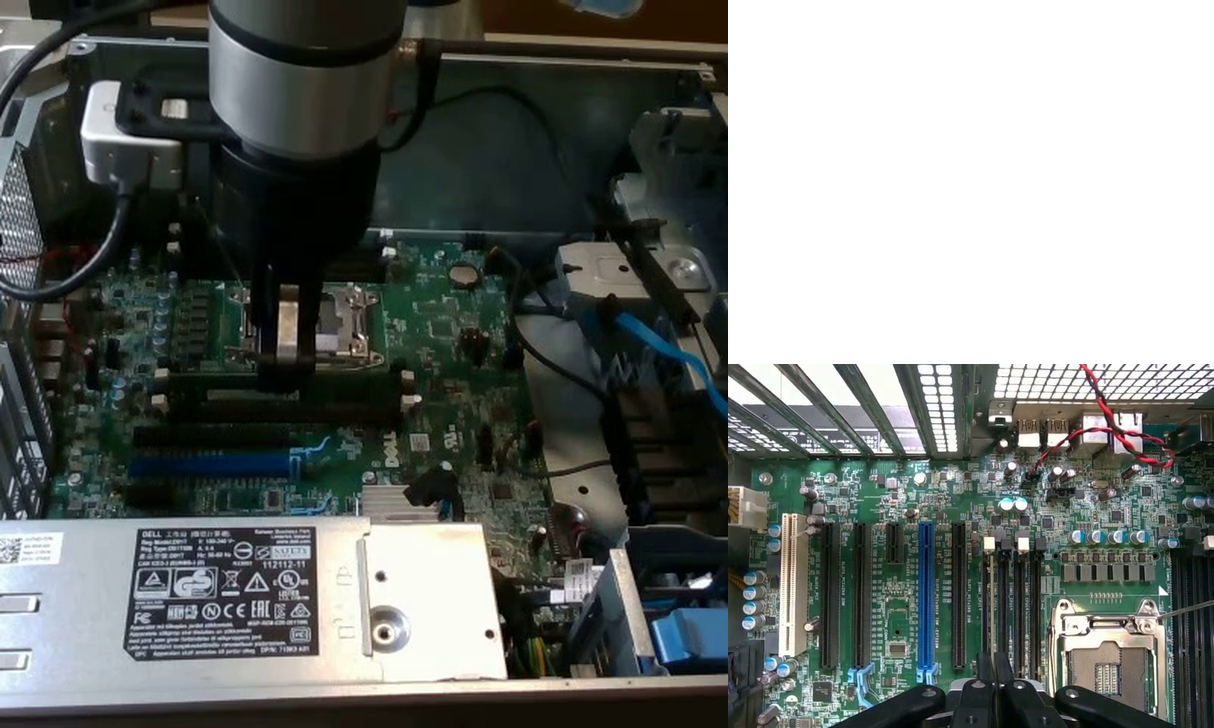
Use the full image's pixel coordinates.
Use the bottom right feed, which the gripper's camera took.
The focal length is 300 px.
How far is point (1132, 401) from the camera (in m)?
0.163
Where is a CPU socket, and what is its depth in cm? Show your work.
Pixel: (1108, 665)
Opposite edges: (1051, 658), (1165, 658)
Span in the image = 1165 − 1051 = 114 px
Real span ≈ 7.5 cm
Distance from the camera = focal length × real span / span in the image = 300 × 7.5 / 114 = 19.7 cm
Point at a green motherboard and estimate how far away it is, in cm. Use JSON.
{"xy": [903, 614], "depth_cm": 19.2}
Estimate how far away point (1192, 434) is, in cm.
18.0
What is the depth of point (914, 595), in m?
0.193
